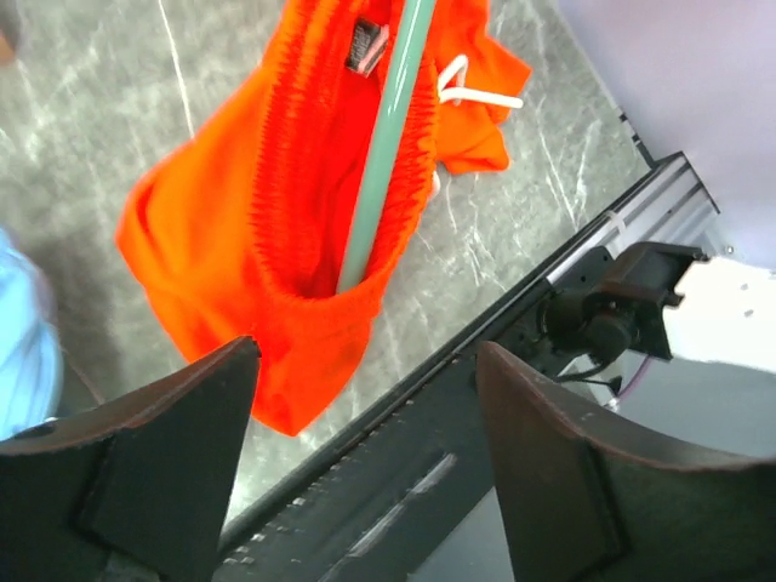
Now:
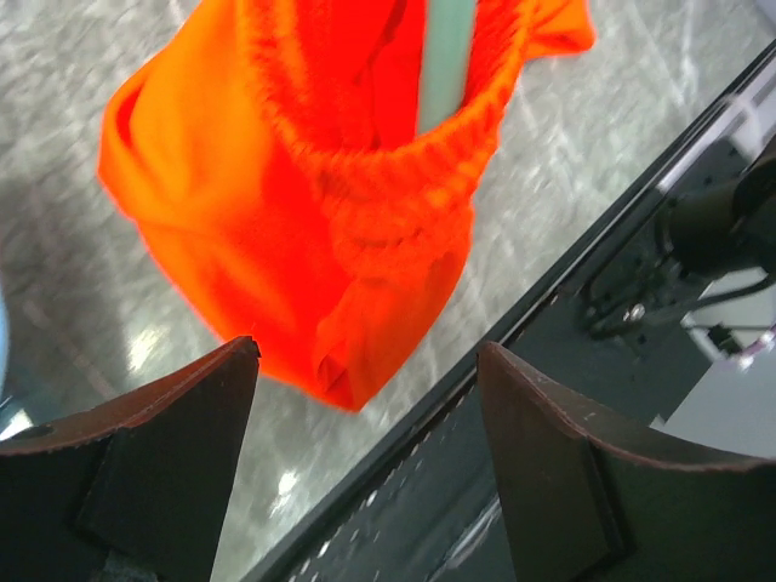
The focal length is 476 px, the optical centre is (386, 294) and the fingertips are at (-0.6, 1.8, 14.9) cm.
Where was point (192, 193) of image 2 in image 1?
[187, 269]
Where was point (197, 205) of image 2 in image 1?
[190, 278]
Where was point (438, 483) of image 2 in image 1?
[348, 494]
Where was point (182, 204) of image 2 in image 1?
[179, 275]
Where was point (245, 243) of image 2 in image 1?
[224, 310]
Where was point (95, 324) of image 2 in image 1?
[98, 352]
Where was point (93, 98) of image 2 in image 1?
[115, 178]
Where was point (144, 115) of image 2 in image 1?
[158, 207]
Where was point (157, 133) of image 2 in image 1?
[166, 222]
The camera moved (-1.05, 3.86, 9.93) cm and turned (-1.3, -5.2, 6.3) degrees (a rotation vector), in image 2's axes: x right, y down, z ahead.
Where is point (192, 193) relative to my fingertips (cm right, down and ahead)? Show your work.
In image 1: (187, 269)
Lens distortion: small
With the camera's turn undone = (187, 269) rotated by (1.3, 5.2, -6.3) degrees = (234, 278)
Parallax in y = 278 - 193 = 85 px
Pixels from centre = 278 - 294 = -16 px
Depth = (focal length * move down - pixels from centre * move ahead) / parallax = (476 * 3.86 - (-16) * 9.93) / 85 = (1837.36 - (-158.88)) / 85 = 1996.24 / 85 = 23.5 cm
Right of the camera = (x - centre x) * depth / focal length = (192 - 386) * 23.5 / 476 = -9.6 cm
Down from the camera = (y - centre y) * depth / focal length = (193 - 294) * 23.5 / 476 = -5.0 cm
Offset = (right, down, depth) - fingertips = (-9.6, -5.0, 23.5) - (-0.6, 1.8, 14.9) = (-9.0, -6.8, 8.6) cm
Between the fingers? no
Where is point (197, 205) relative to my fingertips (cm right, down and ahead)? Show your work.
In image 1: (190, 278)
Lens distortion: small
With the camera's turn undone = (190, 278) rotated by (1.3, 5.2, -6.3) degrees = (238, 286)
Parallax in y = 286 - 205 = 81 px
Pixels from centre = 286 - 294 = -8 px
Depth = (focal length * move down - pixels from centre * move ahead) / parallax = (476 * 3.86 - (-8) * 9.93) / 81 = (1837.36 - (-79.44)) / 81 = 1916.8 / 81 = 23.7 cm
Right of the camera = (x - centre x) * depth / focal length = (197 - 386) * 23.7 / 476 = -9.4 cm
Down from the camera = (y - centre y) * depth / focal length = (205 - 294) * 23.7 / 476 = -4.4 cm
Offset = (right, down, depth) - fingertips = (-9.4, -4.4, 23.7) - (-0.6, 1.8, 14.9) = (-8.8, -6.2, 8.8) cm
Between the fingers? no
